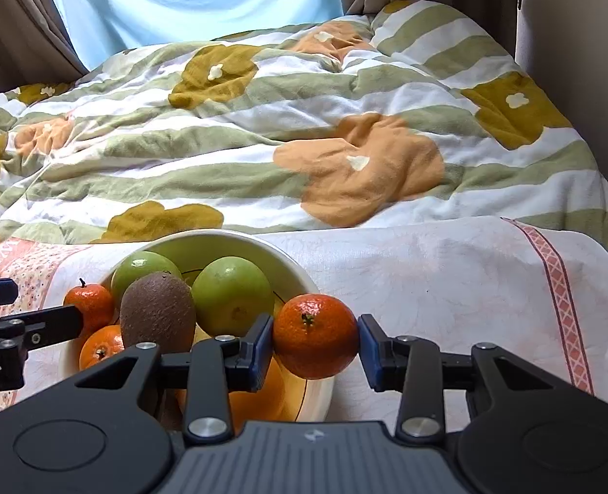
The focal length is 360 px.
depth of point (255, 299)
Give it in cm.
About 21.5 centimetres from the camera.

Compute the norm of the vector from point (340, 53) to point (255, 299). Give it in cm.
Approximately 84.7 centimetres.

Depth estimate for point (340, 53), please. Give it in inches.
That's 33.6 inches.

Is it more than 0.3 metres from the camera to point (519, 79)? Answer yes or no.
yes

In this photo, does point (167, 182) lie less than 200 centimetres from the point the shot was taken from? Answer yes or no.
yes

